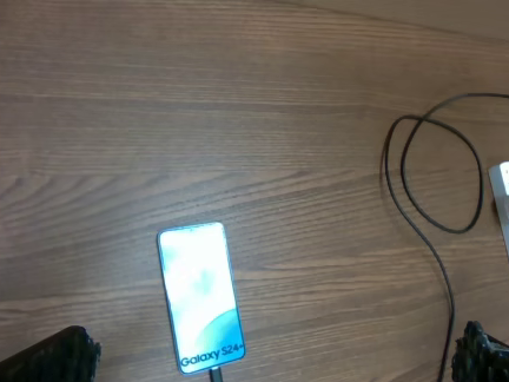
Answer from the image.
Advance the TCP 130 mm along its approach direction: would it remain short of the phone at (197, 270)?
yes
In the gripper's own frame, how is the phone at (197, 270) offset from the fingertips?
93 mm to the left / 176 mm down / 287 mm forward
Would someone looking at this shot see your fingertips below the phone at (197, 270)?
yes
